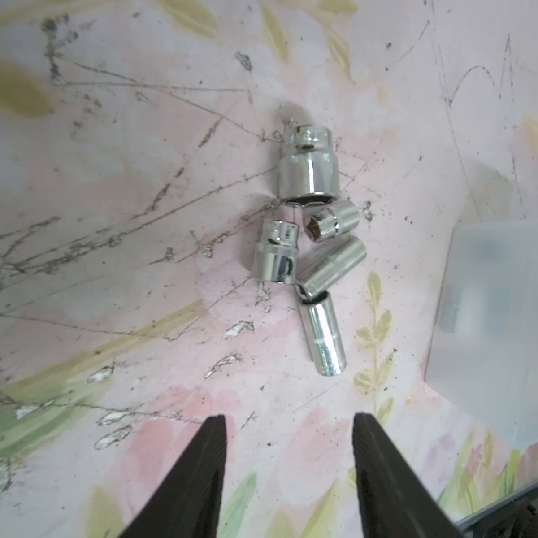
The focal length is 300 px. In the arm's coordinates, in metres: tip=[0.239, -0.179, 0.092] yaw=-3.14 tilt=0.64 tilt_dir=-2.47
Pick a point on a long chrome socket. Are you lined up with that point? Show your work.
Long chrome socket: at (347, 253)
Spot straight below the gripper: (216, 351)
Offset right in the image ≈ 0.076 m
Offset up in the image ≈ 0.048 m
Image right, in the arm's axes = (cos(yaw), sin(yaw)) = (cos(-3.14), sin(-3.14)) = (-1.000, -0.002)
Image up, in the arm's axes = (-sin(yaw), cos(yaw)) = (0.002, -1.000)
Move = offset right · image right + offset up · image up = 0.076 · (-1.000, -0.002) + 0.048 · (0.002, -1.000) = (-0.076, -0.048) m
Goal = tip + move = (0.239, -0.179) + (-0.076, -0.048) = (0.163, -0.227) m
Distance to move = √((-0.076)² + (-0.048)²) = 0.090 m
Lined up (within 0.02 m)? 0.090 ≥ 0.02, so no
